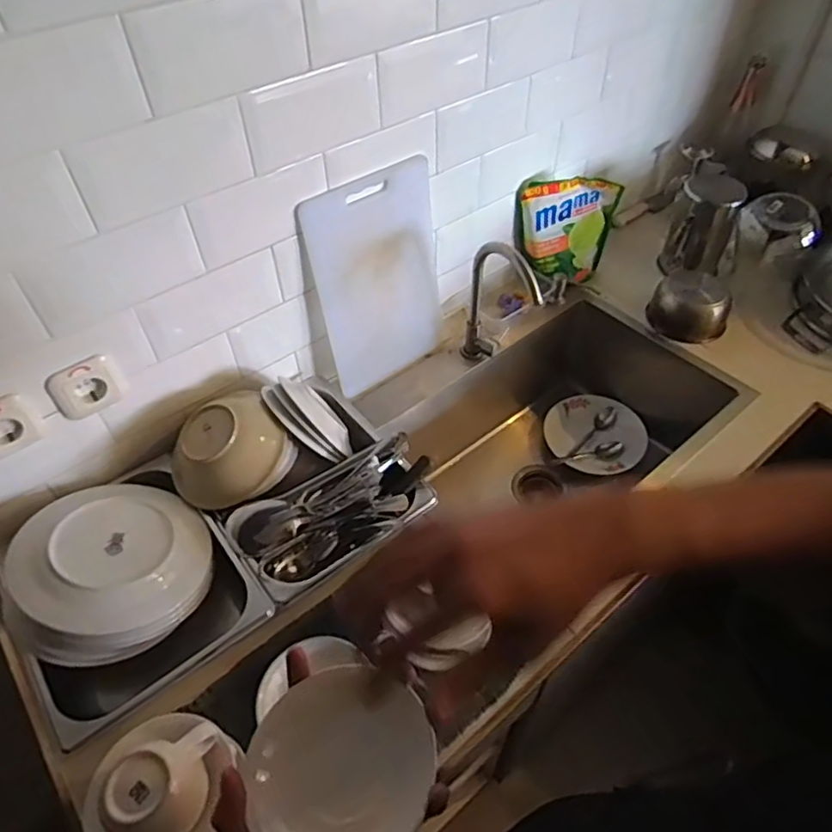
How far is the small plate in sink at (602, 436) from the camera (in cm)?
124.5
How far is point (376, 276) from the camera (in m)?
0.984
